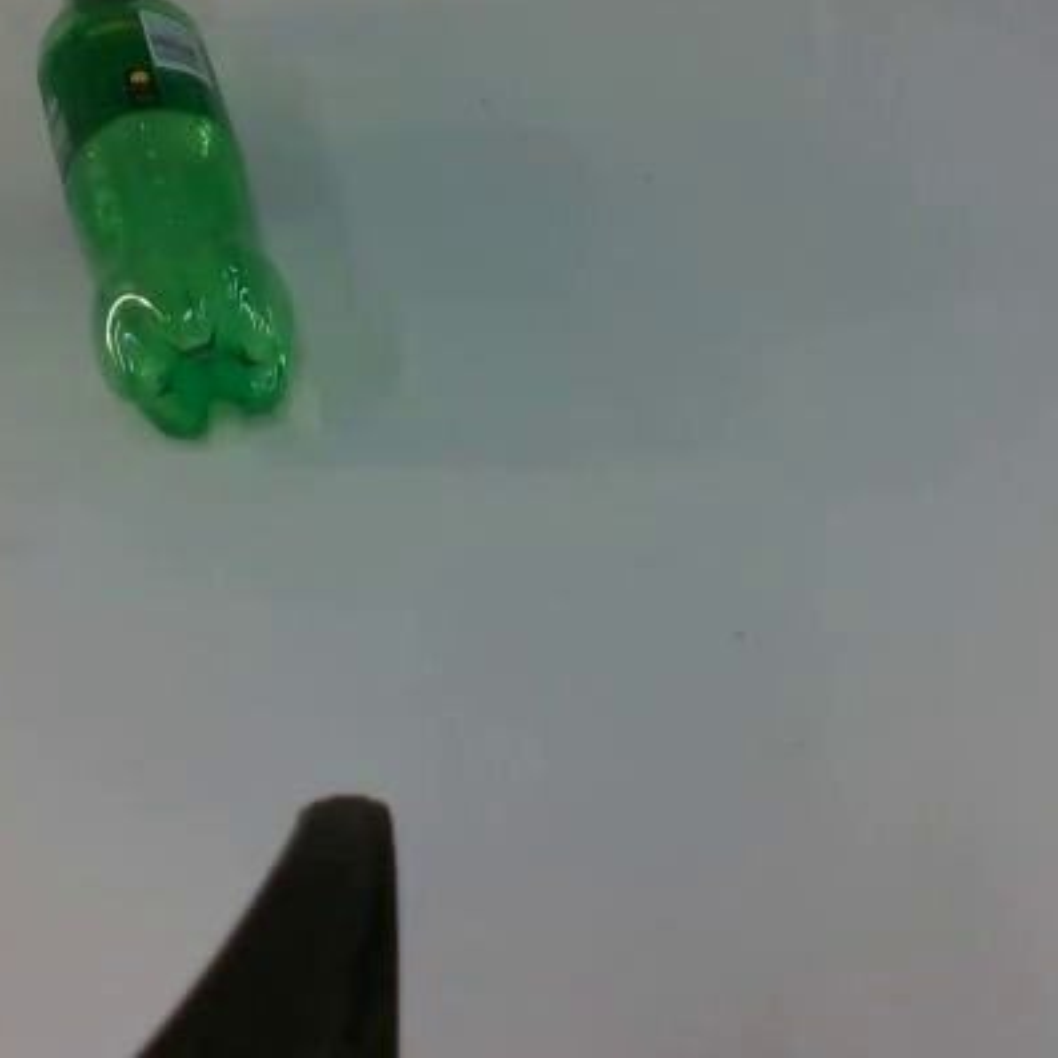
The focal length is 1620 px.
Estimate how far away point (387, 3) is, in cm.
66.3
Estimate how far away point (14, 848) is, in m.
0.429
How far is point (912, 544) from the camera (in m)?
0.480
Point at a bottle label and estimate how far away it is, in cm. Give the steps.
Location: (142, 59)
Edge pixels: (45, 107), (206, 59)
Size in the image = √((206 − 45)² + (107 − 59)²) = 168 px
True size ≈ 5.6 cm
Depth = focal length × true size / size in the image = 1620 × 5.6 / 168 = 54.0 cm
